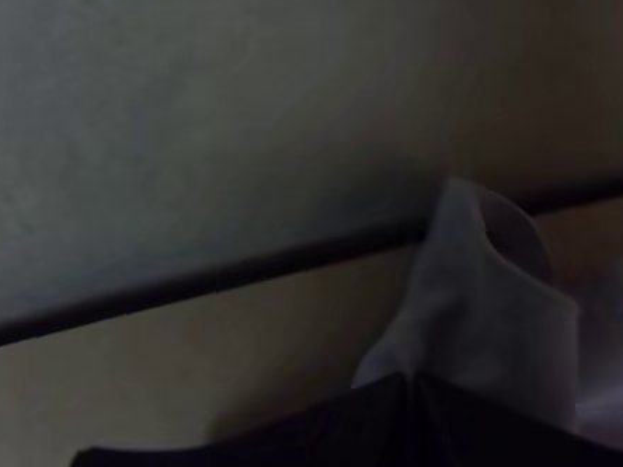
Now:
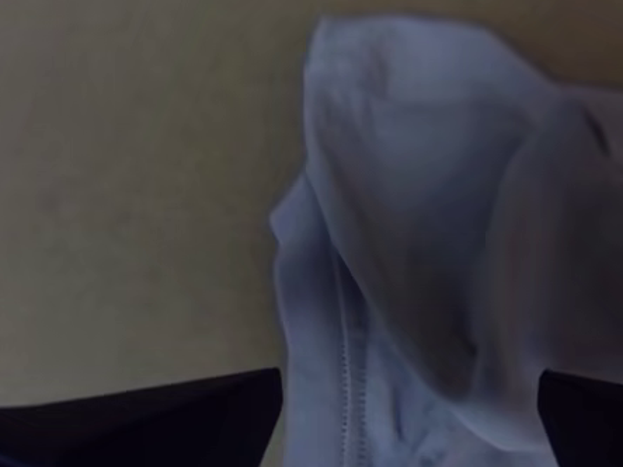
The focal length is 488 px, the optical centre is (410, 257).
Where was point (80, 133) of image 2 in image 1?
out of view
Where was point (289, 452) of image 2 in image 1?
out of view
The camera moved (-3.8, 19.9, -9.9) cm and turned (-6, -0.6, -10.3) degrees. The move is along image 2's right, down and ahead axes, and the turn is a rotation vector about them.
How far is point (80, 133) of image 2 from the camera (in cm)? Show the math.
Match in image 1: out of view, so can't triangulate
Depth by eye ~ 18.1 cm
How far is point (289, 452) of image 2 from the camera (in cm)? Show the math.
Match in image 1: out of view, so can't triangulate
Depth by eye ~ 14.9 cm
